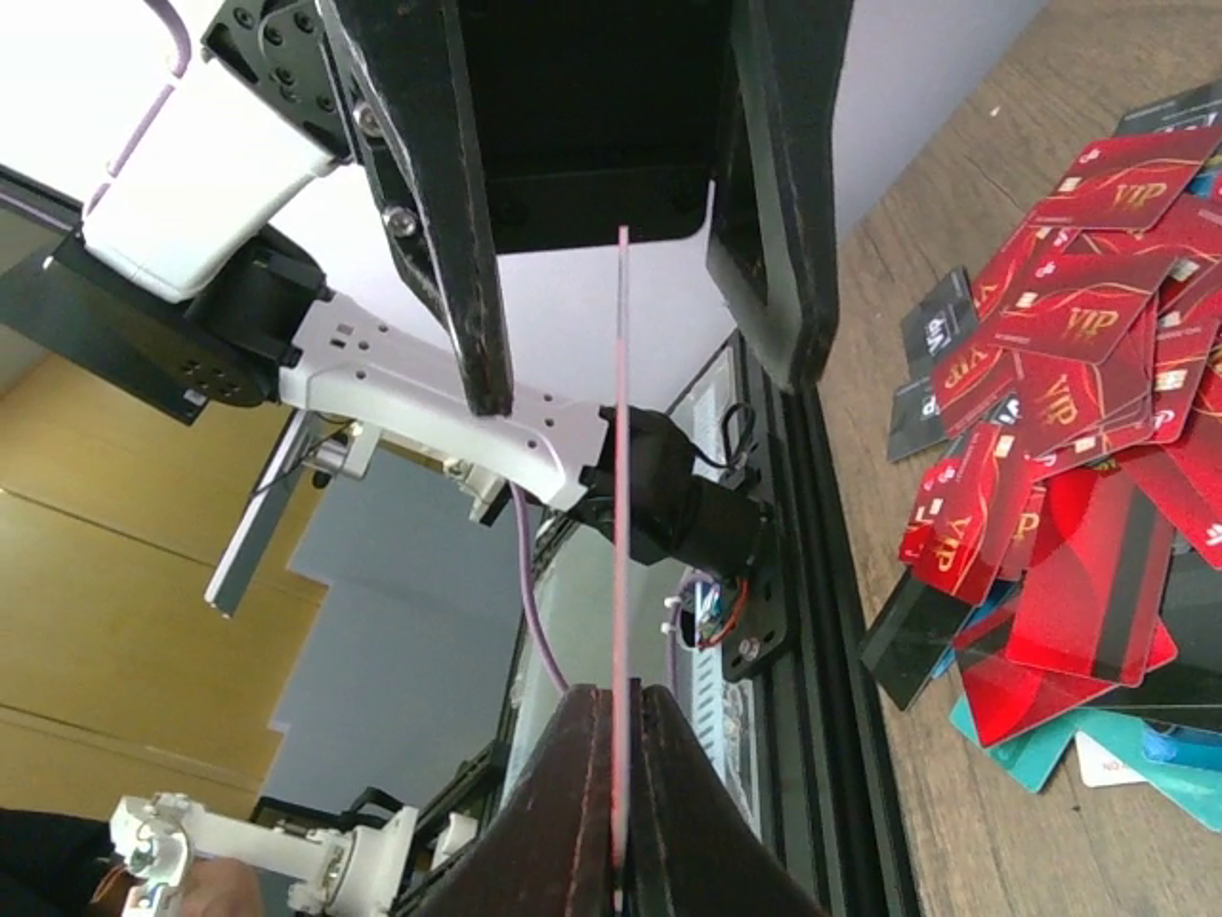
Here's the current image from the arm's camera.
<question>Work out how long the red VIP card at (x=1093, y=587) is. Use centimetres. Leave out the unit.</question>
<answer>8.3</answer>
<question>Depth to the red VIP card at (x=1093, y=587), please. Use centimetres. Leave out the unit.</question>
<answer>28.5</answer>
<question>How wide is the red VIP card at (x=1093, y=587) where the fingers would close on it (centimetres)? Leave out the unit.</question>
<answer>5.0</answer>
